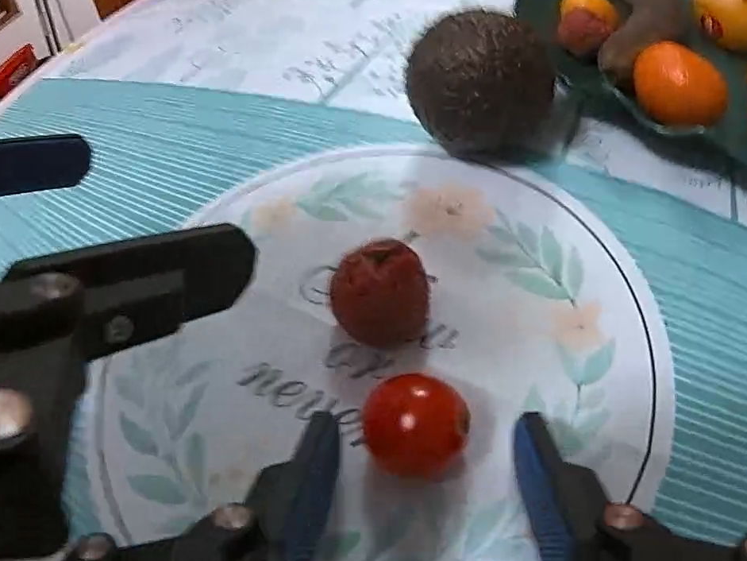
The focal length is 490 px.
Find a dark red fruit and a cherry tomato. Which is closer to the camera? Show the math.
Dark red fruit: pixel (380, 290), depth ≈ 13.7 cm
Cherry tomato: pixel (417, 426), depth ≈ 11.4 cm
Compare the depths: 11.4 < 13.7
Answer: cherry tomato
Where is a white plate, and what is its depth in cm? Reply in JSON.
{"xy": [589, 260], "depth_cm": 16.7}
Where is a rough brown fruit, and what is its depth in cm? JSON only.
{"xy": [480, 83], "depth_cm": 16.3}
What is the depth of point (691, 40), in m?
0.259
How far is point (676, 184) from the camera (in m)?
0.188
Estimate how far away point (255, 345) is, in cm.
15.6
